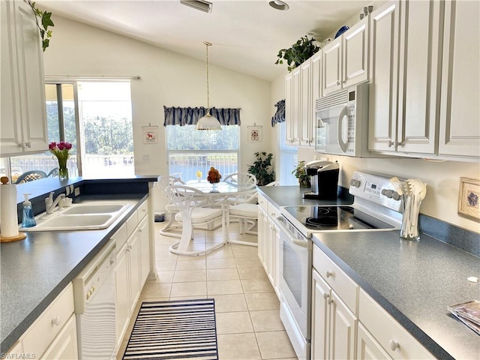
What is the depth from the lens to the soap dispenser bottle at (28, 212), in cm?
197.9
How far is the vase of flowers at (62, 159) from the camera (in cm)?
322.3
